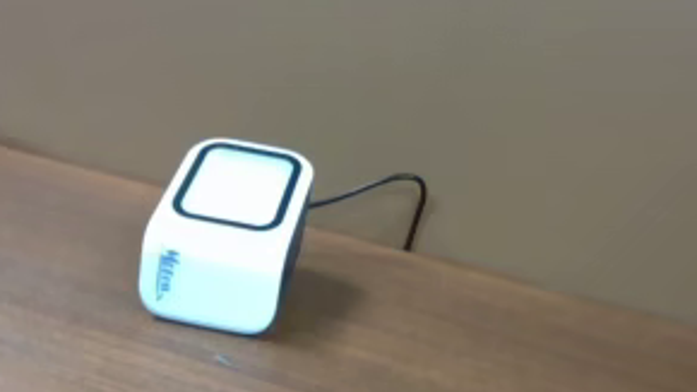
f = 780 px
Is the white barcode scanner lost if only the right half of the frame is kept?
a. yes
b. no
a.

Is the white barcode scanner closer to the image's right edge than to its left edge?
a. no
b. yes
a.

